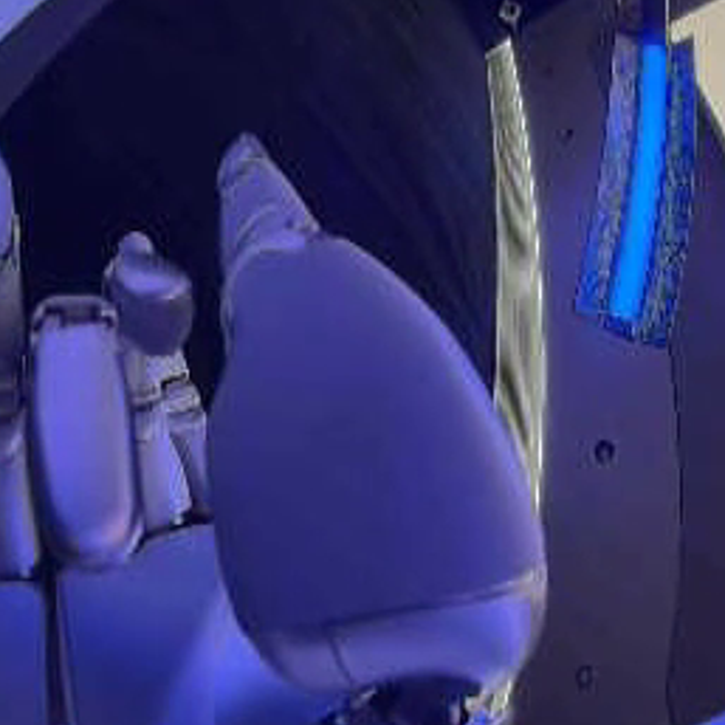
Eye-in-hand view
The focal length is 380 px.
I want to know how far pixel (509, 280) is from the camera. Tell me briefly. Approximately 195 centimeters.
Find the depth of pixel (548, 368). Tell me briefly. Looks like 167 centimeters.
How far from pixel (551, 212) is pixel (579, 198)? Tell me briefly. Somewhere around 16 centimeters.
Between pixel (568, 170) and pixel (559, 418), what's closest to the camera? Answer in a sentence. Pixel (559, 418) sits closer.
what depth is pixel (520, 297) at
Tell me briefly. Roughly 188 centimeters from the viewpoint.
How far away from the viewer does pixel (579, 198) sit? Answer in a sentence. Its depth is about 184 centimeters.
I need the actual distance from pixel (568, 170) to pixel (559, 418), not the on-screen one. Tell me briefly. Roughly 111 centimeters in a straight line.
